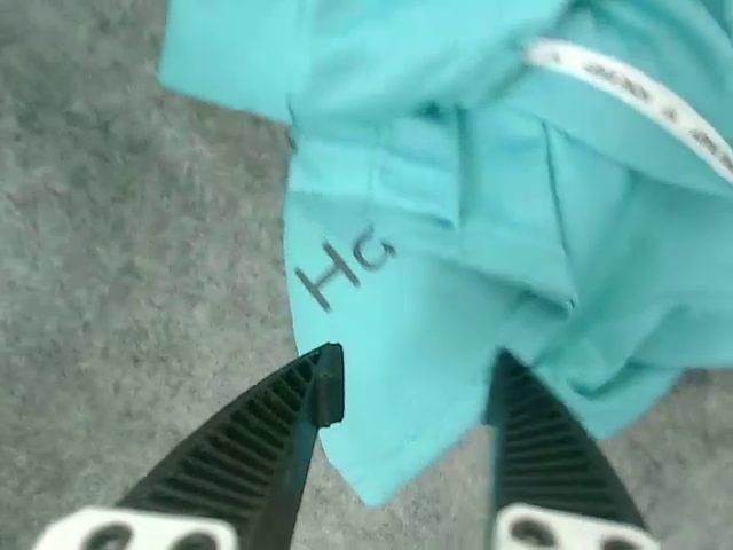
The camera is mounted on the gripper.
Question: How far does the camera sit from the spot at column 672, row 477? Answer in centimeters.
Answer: 22.2 cm

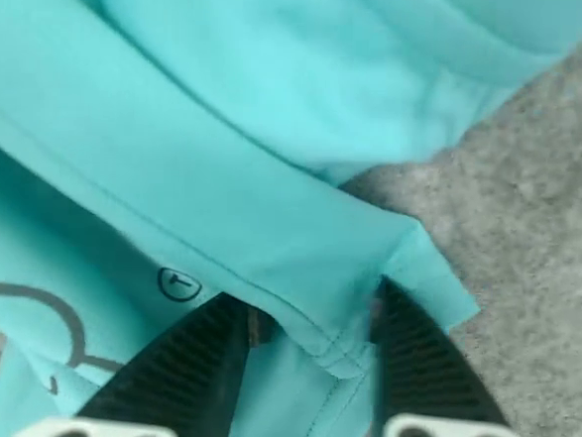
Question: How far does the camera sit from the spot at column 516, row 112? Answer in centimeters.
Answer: 10.5 cm

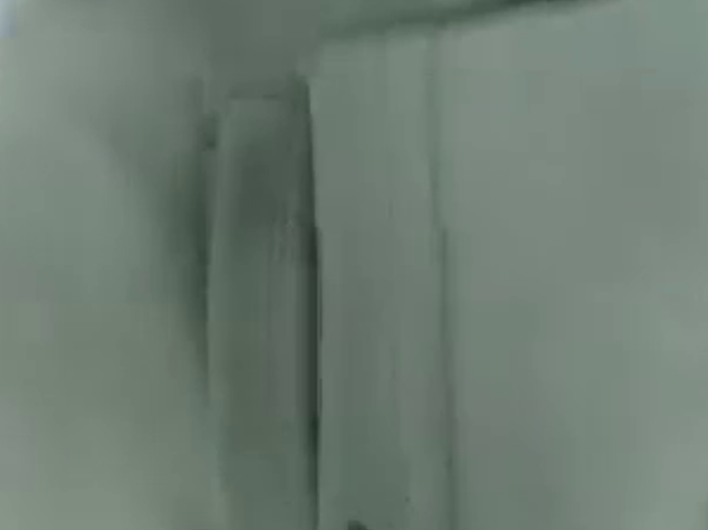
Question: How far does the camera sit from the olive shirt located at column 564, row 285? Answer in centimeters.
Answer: 15.6 cm

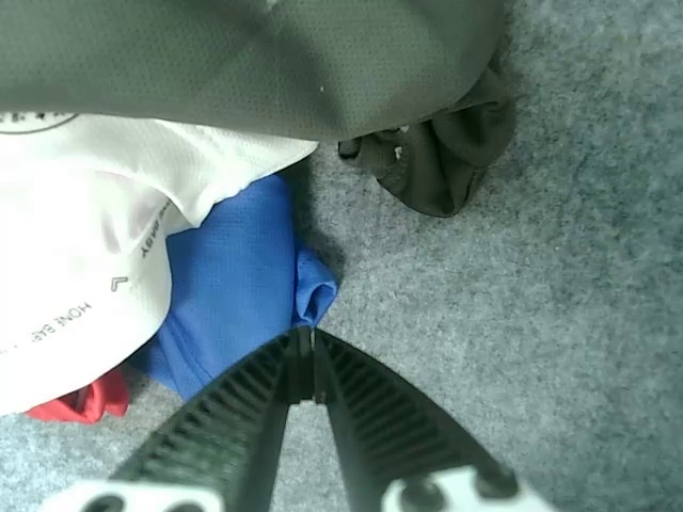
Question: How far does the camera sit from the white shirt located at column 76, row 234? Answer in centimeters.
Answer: 12.8 cm

